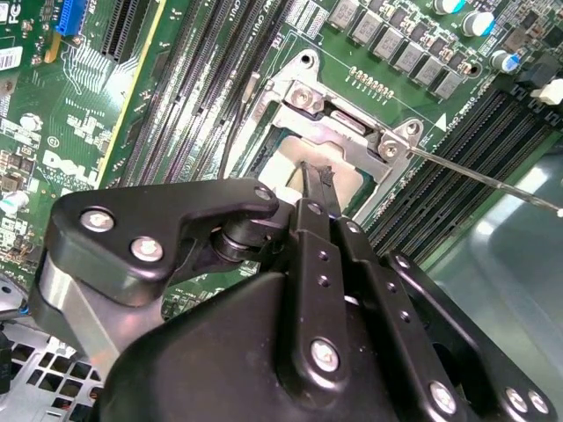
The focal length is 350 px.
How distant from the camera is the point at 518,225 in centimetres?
16.4

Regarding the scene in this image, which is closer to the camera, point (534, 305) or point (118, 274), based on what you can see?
point (118, 274)

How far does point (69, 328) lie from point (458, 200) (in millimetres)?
168

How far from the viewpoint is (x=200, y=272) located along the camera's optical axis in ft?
0.339

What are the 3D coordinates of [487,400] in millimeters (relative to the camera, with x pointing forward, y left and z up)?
(80, -48, -45)

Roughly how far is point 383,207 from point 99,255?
0.140 metres

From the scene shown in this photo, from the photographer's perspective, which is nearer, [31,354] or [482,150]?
[482,150]

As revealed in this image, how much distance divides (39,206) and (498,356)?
0.669 feet

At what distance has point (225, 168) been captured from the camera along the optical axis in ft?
0.532

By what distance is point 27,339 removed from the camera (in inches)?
9.47

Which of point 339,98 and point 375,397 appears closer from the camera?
point 375,397

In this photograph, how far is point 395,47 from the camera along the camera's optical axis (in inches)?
5.18

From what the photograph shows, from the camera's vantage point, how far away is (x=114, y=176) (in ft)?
0.487

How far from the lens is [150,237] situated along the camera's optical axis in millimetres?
75

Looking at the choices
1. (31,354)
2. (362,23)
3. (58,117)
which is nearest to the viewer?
(362,23)

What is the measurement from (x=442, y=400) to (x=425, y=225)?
12.6 centimetres

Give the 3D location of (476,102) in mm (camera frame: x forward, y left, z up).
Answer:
(149, -85, 46)

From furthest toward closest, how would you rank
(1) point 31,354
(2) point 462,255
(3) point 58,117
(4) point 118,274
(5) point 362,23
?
(1) point 31,354 > (2) point 462,255 > (3) point 58,117 > (5) point 362,23 > (4) point 118,274

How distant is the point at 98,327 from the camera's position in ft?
0.213

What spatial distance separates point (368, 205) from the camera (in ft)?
0.567

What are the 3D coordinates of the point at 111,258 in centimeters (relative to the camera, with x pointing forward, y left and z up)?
(6.6, 3.2, -0.9)

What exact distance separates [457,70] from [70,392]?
0.293 m

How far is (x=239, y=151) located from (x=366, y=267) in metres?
0.084
